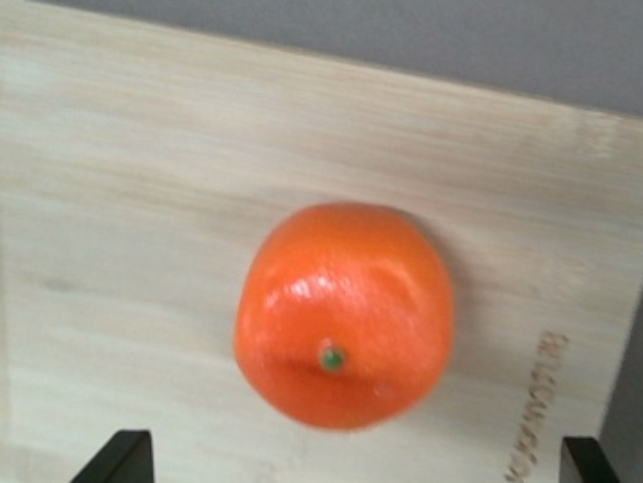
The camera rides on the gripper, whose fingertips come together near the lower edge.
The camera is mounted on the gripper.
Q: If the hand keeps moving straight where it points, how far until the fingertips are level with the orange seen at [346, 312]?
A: Estimated 52mm.
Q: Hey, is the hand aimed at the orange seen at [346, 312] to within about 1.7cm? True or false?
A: False
